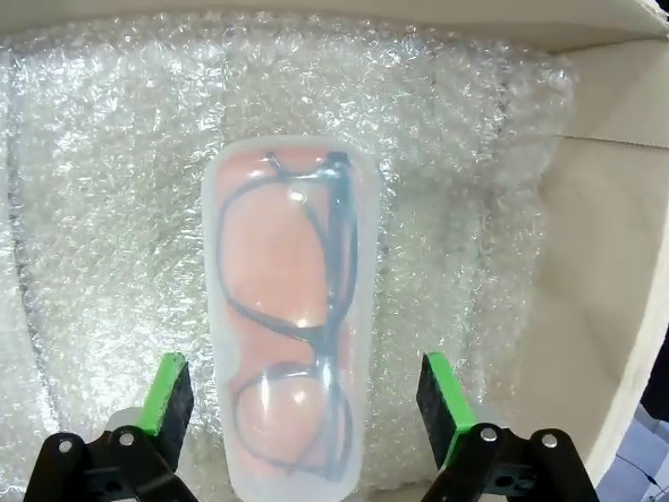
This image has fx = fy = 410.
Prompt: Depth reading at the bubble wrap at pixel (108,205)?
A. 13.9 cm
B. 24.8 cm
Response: A

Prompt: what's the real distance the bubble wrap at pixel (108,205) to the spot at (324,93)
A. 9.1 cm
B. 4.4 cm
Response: A

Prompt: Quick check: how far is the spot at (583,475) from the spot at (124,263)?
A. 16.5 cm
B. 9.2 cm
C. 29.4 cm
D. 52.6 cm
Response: A

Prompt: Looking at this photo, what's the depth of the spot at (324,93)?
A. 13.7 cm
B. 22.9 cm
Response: A

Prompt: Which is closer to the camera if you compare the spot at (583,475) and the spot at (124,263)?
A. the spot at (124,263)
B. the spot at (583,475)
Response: B

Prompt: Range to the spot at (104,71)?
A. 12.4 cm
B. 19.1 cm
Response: A

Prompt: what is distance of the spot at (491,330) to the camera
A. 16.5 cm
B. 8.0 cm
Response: A

